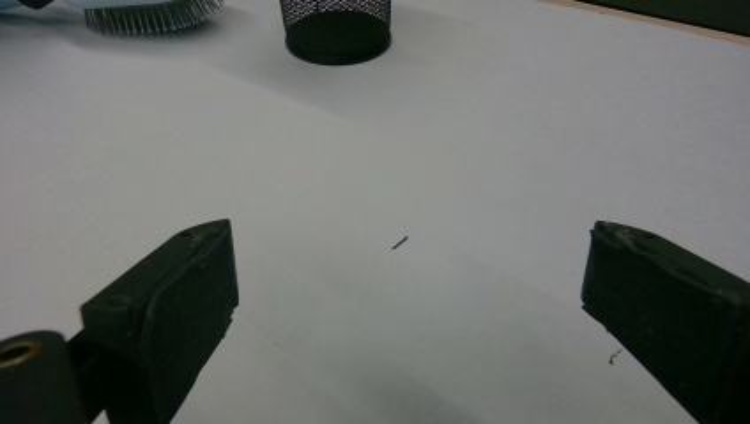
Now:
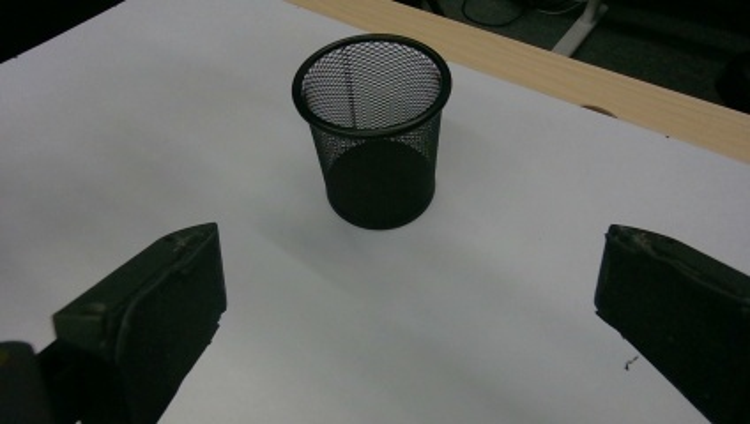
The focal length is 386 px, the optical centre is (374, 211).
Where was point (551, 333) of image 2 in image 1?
[505, 124]
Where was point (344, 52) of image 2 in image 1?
out of view
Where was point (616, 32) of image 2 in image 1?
hidden
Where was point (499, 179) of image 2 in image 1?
[453, 37]
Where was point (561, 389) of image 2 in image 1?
[517, 159]
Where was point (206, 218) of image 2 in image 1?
[161, 58]
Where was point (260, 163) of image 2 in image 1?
[222, 27]
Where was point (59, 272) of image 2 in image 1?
out of view
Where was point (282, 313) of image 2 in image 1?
[234, 115]
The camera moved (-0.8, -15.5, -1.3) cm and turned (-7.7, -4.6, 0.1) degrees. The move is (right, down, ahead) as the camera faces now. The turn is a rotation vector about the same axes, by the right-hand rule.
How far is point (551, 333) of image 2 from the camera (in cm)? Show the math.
In image 1: (505, 124)
Lens distortion: small
Without the rotation = (505, 124) rotated by (7.7, 4.6, -0.1) degrees = (547, 63)
Disparity in y = 63 − 333 = -270 px
Pixels from centre = 63 − 211 = -148 px
Depth = (focal length × move down − pixels from centre × move ahead) ÷ disparity = (386 × (-15.5) − (-148) × (-1.3)) ÷ (-270) = (-5983 − 192.4) ÷ (-270) = -6175.4 ÷ (-270) = 22.9 cm
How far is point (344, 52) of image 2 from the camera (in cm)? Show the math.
In image 1: out of view, so can't triangulate
Estimated depth ≈ 24.1 cm
